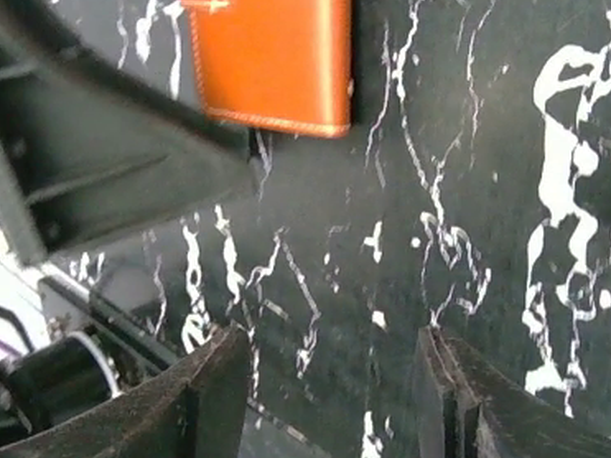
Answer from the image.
**What's the depth of point (200, 10) in this frame?**
Approx. 25.2 centimetres.

**the depth at point (531, 74)?**
Approx. 18.5 centimetres.

**If I'm looking through this camera, how far away is point (163, 145)?**
Approx. 23.8 centimetres.

**closer to camera: point (508, 397) or point (432, 51)?**
Point (508, 397).

**What's the distance from my viewpoint to point (28, 299)?**
Approx. 58.7 centimetres.

**How far into the scene is point (554, 74), counting from the camera?**
Approx. 18.0 centimetres.

